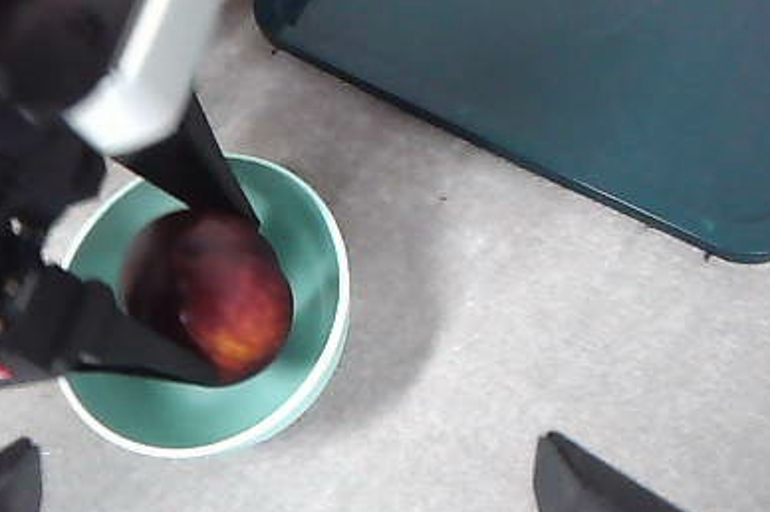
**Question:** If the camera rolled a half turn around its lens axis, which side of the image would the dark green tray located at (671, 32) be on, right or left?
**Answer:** left

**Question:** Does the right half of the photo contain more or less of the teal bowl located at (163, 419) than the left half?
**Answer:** less

